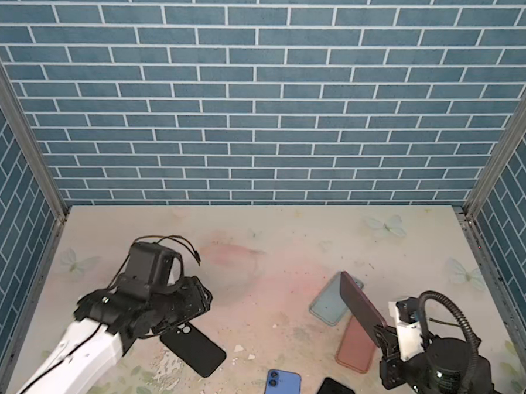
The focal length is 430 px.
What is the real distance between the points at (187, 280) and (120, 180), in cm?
58.5
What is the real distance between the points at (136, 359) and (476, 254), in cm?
92.9
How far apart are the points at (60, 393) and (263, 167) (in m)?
0.825
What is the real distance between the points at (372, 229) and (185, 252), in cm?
70.1
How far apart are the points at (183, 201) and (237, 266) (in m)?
0.289
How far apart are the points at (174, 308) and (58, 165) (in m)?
0.690
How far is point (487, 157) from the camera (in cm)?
114.2
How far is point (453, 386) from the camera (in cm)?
53.9
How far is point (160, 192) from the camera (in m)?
1.231
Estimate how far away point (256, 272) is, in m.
1.099
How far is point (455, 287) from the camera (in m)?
1.083
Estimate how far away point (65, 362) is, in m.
0.489
